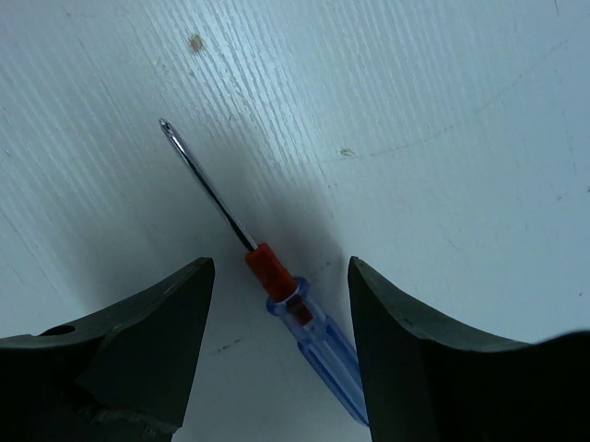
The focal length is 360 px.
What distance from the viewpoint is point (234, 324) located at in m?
0.16

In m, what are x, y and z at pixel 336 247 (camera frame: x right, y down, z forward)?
(0.018, 0.009, 0.164)

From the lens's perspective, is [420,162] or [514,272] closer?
[420,162]

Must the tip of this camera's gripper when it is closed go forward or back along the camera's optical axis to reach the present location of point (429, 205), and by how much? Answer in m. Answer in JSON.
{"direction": "forward", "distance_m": 0.018}

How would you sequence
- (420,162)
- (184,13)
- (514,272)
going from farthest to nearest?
1. (514,272)
2. (420,162)
3. (184,13)

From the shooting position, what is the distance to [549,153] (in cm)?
17.3

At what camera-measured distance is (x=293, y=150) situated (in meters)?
0.15

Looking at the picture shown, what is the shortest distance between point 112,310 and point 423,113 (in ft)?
0.47

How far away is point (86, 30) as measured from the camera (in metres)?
0.13

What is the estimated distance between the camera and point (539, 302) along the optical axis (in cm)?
19.1

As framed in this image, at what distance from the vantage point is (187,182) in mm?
147

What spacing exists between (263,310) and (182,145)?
7.9 centimetres

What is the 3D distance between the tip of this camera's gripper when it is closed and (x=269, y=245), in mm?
13

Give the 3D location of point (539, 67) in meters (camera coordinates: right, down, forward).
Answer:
(0.112, -0.073, 0.163)

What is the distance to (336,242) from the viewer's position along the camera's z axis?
0.16 m

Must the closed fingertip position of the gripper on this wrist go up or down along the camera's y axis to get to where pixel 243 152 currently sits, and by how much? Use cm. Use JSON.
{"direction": "up", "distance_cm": 4.7}

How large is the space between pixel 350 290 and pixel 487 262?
3.22 inches

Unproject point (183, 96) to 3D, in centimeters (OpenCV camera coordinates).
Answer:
(-4.3, -5.1, 14.0)

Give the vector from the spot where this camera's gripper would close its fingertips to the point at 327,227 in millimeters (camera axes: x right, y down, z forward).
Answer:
(21, -16, 12)

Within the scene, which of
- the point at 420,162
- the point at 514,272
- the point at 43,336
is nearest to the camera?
the point at 43,336

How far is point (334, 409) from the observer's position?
0.18 meters

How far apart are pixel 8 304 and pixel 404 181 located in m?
0.17

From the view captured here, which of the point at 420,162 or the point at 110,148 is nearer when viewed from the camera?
the point at 110,148

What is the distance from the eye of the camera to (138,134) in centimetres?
14.0

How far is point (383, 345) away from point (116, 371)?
62mm
